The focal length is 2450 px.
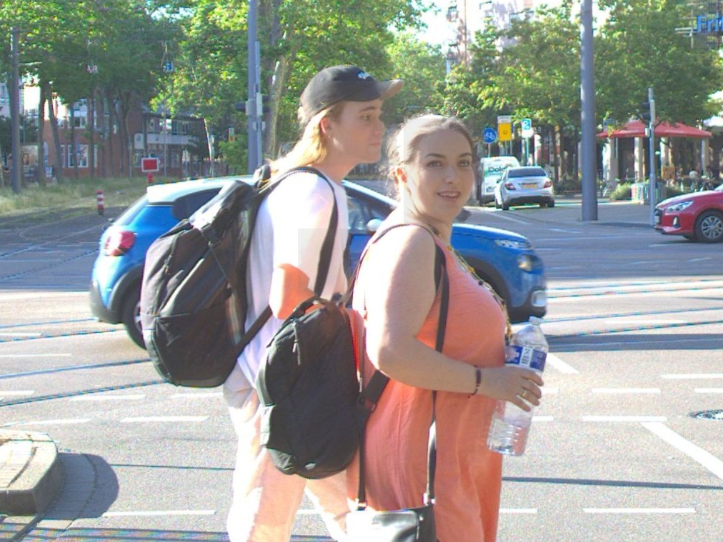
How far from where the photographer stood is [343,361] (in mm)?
5435

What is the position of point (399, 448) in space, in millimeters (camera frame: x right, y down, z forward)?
(84, 383, 5351)

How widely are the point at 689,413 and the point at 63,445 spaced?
4420 mm

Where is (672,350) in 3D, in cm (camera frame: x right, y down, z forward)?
(252, 65, 1981)

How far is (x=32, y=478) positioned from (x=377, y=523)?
20.7 ft

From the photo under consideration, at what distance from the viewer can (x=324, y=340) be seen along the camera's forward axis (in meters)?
5.51

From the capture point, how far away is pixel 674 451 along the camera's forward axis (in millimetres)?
13290

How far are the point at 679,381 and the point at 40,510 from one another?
742cm

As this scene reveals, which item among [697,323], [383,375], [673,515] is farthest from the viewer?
[697,323]

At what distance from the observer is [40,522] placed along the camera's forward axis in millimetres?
10732

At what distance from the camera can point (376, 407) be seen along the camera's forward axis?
534 cm

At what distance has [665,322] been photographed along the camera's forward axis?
24.0 metres

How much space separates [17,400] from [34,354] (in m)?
3.94

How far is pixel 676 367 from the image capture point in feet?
60.5

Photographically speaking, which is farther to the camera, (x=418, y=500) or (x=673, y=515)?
(x=673, y=515)

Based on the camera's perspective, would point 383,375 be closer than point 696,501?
Yes

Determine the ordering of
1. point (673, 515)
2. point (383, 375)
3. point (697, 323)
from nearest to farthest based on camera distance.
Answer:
point (383, 375), point (673, 515), point (697, 323)

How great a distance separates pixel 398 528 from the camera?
5.33 meters

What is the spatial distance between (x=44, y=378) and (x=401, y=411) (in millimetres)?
13738

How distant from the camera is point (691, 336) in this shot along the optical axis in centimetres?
2189

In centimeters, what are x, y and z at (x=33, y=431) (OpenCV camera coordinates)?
(-194, 95, 1469)

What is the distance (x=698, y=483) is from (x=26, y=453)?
332 cm
